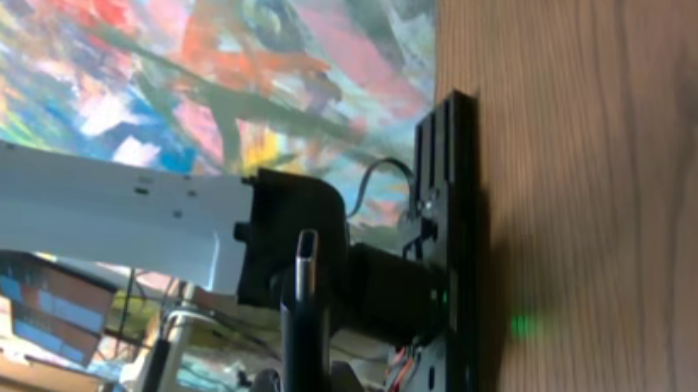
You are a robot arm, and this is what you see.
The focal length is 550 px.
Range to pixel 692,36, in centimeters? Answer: Around 32.0 cm
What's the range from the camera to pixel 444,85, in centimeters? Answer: Around 57.6 cm
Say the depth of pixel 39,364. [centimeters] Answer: Around 312.1 cm
